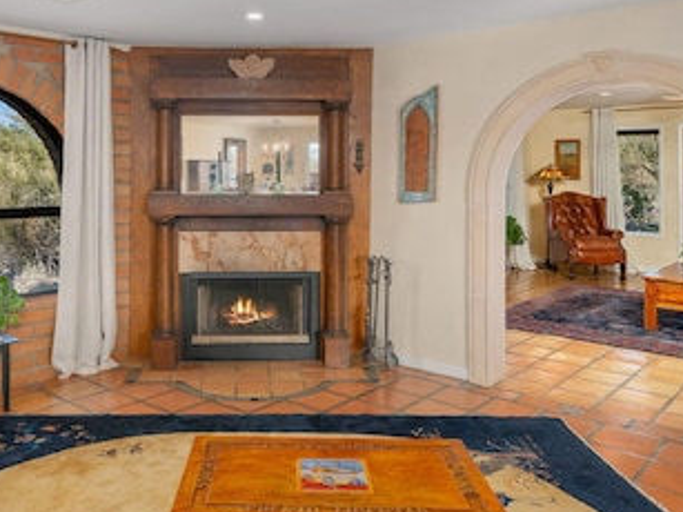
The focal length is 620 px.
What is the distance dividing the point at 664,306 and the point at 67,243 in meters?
4.88

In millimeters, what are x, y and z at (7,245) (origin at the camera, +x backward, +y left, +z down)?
(-3898, 2225, -69)

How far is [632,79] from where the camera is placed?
3.67 m

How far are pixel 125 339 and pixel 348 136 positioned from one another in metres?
2.19

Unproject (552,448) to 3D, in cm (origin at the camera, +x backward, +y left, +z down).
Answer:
(-339, -102, 93)

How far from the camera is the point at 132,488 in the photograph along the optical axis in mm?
2748

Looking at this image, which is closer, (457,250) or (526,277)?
(457,250)

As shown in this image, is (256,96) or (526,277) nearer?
(256,96)

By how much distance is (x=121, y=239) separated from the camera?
14.2ft

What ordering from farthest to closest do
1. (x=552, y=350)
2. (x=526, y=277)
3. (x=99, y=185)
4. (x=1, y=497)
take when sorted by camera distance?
1. (x=526, y=277)
2. (x=552, y=350)
3. (x=99, y=185)
4. (x=1, y=497)

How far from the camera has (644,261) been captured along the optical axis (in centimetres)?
904

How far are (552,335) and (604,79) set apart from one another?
2.57 meters

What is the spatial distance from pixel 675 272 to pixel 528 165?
11.6 ft

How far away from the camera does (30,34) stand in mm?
3643

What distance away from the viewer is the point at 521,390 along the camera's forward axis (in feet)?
13.9

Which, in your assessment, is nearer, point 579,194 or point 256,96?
point 256,96

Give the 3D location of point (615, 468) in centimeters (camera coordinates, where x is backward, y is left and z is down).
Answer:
(-322, -125, 96)

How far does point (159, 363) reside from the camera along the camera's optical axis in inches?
171

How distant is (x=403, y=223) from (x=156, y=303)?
1.88m

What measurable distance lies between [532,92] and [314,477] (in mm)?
2826

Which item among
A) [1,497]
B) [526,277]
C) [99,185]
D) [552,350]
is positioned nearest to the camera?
[1,497]

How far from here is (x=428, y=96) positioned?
4.30 meters

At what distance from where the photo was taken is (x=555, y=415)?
3.84 m
